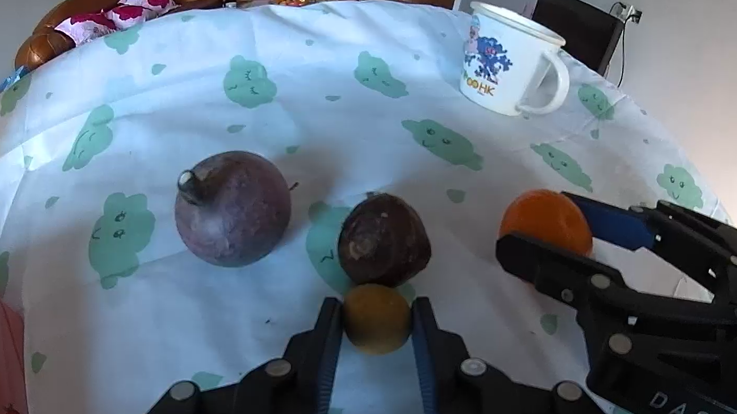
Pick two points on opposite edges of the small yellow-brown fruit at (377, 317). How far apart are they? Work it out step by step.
True size ≈ 2.6 cm
Opposite edges: (377, 284), (377, 355)
Apparent size = 355 - 284 = 71 px
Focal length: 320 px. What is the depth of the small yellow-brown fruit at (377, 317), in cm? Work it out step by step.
Depth = focal length · true size / apparent size = 320 · 2.6 / 71 = 11.7 cm
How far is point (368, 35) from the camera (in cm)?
28.3
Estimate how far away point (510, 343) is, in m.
0.132
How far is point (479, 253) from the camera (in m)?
0.163
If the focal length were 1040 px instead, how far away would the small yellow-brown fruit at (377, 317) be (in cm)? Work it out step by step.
Depth = focal length · true size / apparent size = 1040 · 2.6 / 71 = 38.1 cm
